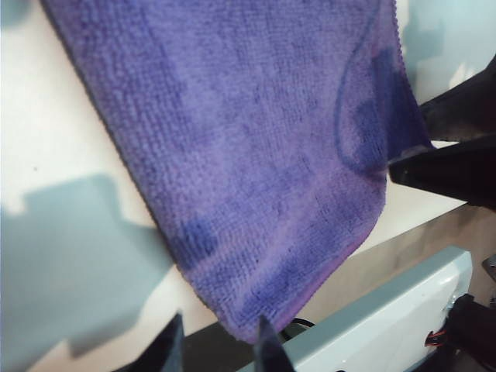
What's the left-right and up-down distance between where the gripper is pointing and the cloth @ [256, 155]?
0.4in to the right and 0.8in up.
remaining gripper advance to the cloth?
2.6in.
